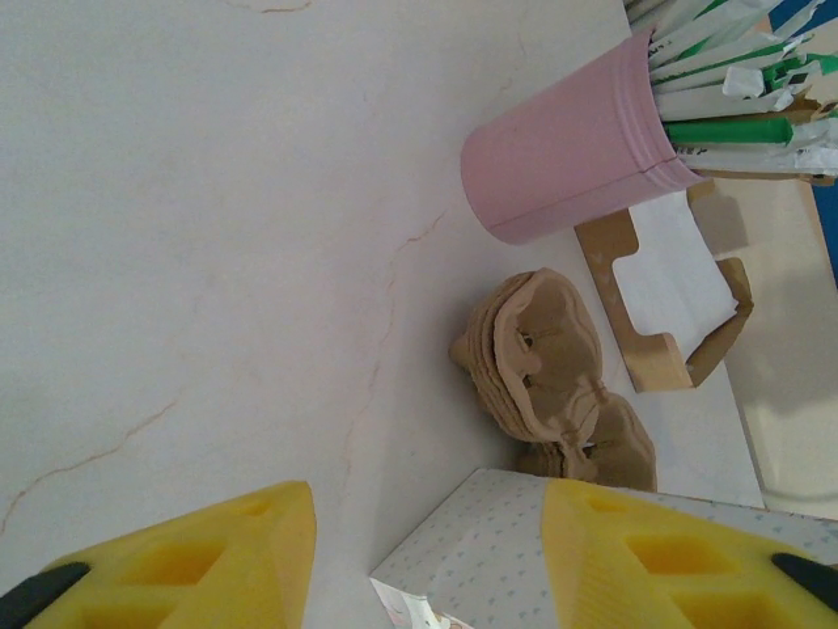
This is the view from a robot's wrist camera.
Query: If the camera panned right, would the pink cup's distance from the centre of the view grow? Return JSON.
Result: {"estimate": "no"}
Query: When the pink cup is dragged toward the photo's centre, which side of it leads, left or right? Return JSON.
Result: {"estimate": "left"}
